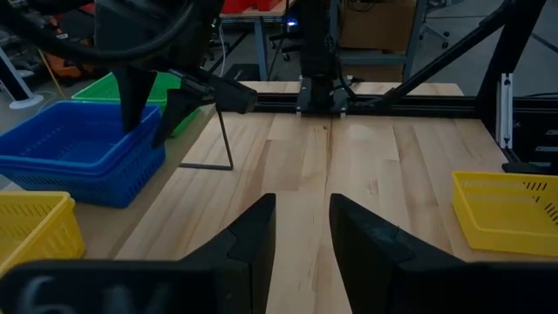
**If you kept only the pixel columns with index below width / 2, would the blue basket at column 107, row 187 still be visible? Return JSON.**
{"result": "yes"}

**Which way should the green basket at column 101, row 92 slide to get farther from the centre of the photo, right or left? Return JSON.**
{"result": "left"}

